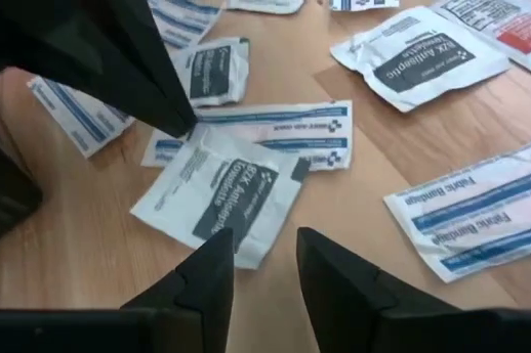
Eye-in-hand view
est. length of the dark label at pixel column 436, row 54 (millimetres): 38
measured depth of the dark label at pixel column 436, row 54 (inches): 5.7
